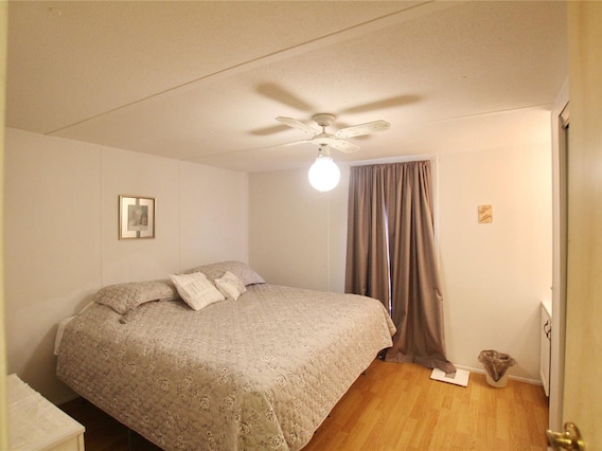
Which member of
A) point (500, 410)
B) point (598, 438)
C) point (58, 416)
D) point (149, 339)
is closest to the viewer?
point (598, 438)

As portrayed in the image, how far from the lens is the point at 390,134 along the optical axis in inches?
98.5

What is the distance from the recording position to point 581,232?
68 centimetres

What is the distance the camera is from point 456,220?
313cm

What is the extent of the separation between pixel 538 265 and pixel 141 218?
391 centimetres

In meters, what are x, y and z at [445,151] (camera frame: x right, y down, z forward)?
(1.51, -0.77, 3.11)

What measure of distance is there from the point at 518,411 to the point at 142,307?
10.5 ft

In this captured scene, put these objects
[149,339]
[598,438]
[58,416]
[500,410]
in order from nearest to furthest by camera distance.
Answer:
[598,438], [58,416], [149,339], [500,410]

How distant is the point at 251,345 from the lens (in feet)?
6.33

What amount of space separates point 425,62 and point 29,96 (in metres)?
2.15

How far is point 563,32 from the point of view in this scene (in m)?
1.12

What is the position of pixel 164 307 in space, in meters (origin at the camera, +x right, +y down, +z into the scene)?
(-1.19, 0.72, 2.69)

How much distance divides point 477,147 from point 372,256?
1.53m

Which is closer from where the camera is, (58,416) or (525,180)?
(58,416)

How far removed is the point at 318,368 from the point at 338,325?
52 cm

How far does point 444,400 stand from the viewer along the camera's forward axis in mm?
2550

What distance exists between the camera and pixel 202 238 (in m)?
3.81

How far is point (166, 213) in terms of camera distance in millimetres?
3404

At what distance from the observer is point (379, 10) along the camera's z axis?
3.38 ft

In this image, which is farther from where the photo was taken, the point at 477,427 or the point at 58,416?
the point at 477,427

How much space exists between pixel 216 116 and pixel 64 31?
97 centimetres

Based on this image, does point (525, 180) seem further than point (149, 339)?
Yes

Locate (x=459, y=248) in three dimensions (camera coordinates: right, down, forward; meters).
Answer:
(1.66, 0.24, 3.12)
